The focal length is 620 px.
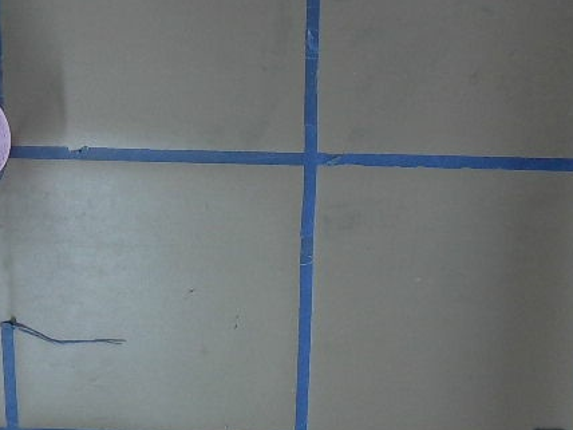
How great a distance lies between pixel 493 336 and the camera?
51.0 cm

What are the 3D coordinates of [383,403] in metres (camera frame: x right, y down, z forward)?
(0.082, 0.159, 0.521)

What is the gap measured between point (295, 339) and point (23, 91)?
0.960 ft

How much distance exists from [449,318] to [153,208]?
10.10 inches

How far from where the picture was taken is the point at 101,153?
49.5 cm

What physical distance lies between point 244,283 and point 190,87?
0.529 feet

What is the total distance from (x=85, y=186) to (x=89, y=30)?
12.1 cm

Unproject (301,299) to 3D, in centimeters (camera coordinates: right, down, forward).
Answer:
(1.3, 6.9, 50.9)

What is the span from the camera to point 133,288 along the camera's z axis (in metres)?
0.511

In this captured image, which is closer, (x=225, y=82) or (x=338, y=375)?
(x=225, y=82)

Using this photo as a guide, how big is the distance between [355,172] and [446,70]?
0.341 feet

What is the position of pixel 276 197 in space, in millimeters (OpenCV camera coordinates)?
(-8, -14, 497)

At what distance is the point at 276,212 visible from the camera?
49.9 cm

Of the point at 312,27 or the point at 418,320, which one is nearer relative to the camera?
the point at 312,27

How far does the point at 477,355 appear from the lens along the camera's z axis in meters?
0.513

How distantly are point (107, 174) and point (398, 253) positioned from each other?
0.791ft

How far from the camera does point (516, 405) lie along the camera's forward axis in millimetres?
518

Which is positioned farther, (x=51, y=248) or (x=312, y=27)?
(x=51, y=248)

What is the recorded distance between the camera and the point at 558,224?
1.623 ft

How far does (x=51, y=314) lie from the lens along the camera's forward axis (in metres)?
0.516

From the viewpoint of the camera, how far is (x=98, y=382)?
524 mm
